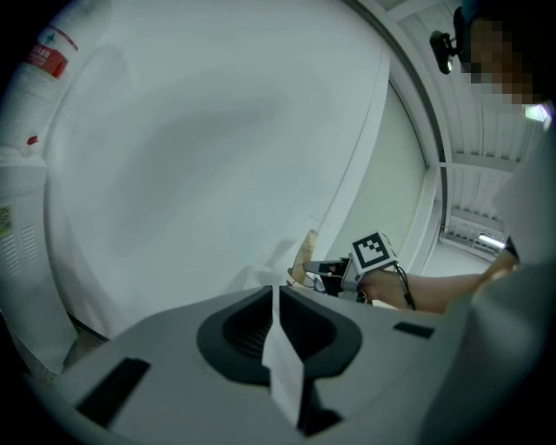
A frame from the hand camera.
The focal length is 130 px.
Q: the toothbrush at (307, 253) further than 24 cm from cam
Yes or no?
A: yes
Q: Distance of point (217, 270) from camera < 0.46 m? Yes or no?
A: yes
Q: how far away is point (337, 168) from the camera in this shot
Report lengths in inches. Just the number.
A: 15.0
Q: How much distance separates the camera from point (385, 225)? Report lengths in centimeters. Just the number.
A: 87.7
